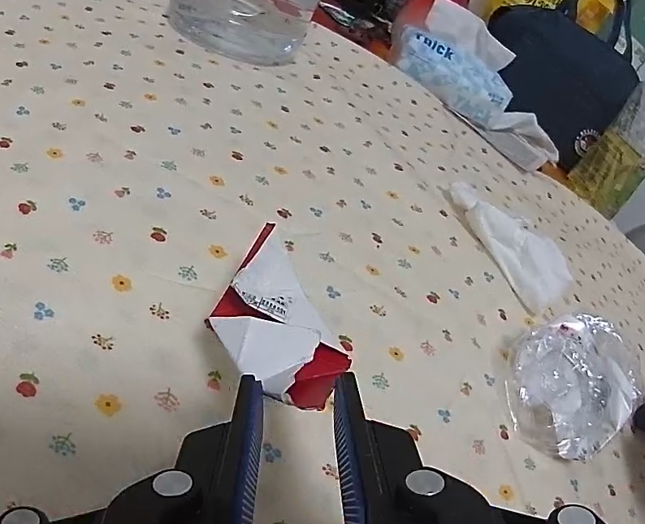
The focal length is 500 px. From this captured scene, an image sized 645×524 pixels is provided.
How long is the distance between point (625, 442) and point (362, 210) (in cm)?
22.4

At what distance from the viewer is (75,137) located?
21.4cm

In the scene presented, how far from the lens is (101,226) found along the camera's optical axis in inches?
7.32

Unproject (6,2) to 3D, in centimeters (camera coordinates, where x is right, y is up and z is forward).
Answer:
(-22.5, 19.0, 27.3)

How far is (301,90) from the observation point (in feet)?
1.224

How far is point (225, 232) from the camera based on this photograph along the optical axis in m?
0.219

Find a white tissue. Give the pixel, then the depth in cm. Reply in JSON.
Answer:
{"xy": [518, 248], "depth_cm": 31.3}

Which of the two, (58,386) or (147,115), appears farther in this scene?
(147,115)

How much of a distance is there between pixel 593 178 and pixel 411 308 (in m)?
0.476

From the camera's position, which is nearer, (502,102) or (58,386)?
(58,386)

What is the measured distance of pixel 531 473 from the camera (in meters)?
0.203

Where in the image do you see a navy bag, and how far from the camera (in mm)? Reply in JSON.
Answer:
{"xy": [571, 77], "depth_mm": 580}

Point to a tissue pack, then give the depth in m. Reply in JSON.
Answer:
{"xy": [457, 69], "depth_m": 0.515}

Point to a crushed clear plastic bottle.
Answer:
(575, 390)

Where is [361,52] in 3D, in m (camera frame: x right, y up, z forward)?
(0.043, 0.224, 0.501)

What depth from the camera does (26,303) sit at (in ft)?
0.479

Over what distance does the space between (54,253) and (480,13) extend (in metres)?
0.830

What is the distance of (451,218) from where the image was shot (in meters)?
0.334

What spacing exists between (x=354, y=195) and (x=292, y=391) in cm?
18.0

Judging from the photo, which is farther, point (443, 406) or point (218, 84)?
point (218, 84)

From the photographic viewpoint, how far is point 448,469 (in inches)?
7.21
